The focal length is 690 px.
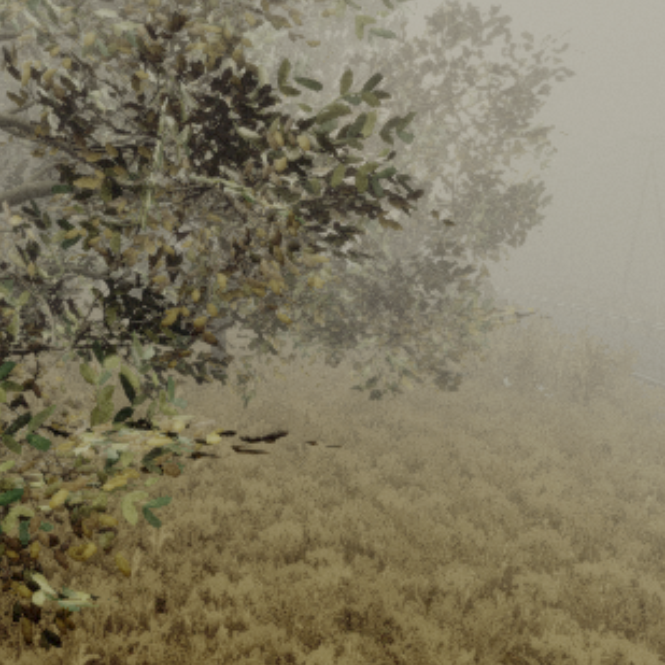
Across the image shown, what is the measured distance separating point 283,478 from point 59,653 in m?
5.86

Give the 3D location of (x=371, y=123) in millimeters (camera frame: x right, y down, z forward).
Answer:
(216, -1409, 4772)

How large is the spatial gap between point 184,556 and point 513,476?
6869 millimetres

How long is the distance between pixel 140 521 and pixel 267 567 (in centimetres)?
188

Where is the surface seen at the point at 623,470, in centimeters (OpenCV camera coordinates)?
(489, 241, 1322)

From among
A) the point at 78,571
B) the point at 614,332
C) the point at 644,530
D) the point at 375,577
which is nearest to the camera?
the point at 78,571

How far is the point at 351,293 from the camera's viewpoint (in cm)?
1456

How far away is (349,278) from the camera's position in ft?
48.7

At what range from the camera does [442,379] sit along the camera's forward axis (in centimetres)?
1415

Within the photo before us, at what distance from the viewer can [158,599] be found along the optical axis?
756 centimetres

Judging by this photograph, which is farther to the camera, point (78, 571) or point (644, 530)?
point (644, 530)

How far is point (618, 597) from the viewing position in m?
8.81

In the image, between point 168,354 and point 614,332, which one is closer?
point 168,354

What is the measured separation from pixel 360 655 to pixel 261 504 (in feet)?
11.6

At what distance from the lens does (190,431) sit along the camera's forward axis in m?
11.9

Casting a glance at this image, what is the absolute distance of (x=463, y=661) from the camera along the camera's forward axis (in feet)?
21.7

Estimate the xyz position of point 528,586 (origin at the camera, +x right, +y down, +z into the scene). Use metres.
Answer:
(2.19, 2.99, 8.68)

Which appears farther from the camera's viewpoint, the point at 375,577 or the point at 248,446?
the point at 248,446

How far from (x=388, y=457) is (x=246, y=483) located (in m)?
3.32

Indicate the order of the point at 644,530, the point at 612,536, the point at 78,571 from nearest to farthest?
the point at 78,571 < the point at 612,536 < the point at 644,530

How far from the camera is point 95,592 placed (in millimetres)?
6339

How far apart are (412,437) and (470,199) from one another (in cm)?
497

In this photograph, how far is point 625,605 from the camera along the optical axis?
8991 mm
